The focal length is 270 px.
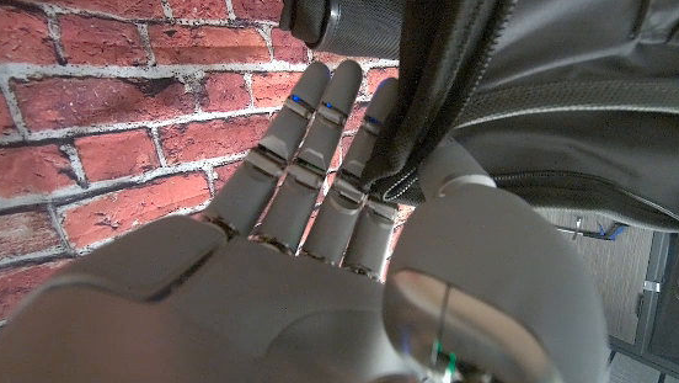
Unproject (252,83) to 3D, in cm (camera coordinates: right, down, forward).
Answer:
(-15.6, -18.2, 50.5)

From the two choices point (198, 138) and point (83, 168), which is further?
point (198, 138)

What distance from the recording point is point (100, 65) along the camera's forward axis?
38.0 cm

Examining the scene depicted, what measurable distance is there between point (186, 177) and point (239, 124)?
0.401ft

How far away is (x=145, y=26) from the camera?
0.413 m

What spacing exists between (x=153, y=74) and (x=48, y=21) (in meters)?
0.108

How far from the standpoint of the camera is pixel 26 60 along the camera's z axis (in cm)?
33.7

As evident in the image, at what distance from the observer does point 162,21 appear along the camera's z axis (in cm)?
42.4

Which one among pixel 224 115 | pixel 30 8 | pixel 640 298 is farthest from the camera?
pixel 640 298

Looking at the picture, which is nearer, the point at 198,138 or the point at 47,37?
the point at 47,37

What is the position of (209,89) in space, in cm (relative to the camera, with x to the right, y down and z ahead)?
(-21.2, -15.5, 46.0)

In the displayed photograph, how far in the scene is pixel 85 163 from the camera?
0.377m

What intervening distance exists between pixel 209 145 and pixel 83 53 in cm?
18.0

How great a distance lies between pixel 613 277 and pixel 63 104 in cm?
239.7

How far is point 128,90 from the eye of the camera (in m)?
0.399

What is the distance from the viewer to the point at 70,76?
362mm

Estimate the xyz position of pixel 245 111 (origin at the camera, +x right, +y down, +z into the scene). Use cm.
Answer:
(-17.1, -13.5, 50.9)

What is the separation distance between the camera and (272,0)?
50.9cm

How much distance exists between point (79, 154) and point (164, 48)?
0.589 ft

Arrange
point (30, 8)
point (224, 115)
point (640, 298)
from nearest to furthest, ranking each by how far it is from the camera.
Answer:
point (30, 8), point (224, 115), point (640, 298)

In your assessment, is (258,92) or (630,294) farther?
(630,294)

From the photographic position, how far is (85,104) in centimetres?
37.2

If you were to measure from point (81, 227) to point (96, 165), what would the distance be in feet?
0.254
